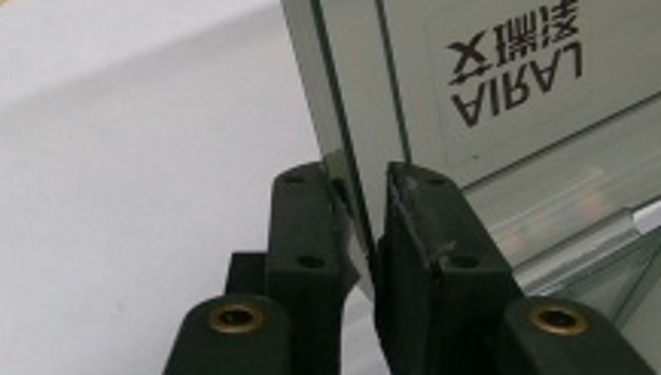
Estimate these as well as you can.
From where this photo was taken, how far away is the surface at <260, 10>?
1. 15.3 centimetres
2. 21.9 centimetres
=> 2.
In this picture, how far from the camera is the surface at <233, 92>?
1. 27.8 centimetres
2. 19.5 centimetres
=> 2.
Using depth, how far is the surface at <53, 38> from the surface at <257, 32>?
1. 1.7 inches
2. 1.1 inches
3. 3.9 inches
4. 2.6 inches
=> 4.
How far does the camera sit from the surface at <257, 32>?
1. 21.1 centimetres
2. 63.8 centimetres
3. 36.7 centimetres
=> 1.
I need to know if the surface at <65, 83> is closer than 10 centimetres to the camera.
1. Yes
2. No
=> 2.
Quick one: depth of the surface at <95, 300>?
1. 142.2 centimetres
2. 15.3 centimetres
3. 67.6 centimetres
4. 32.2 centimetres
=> 2.
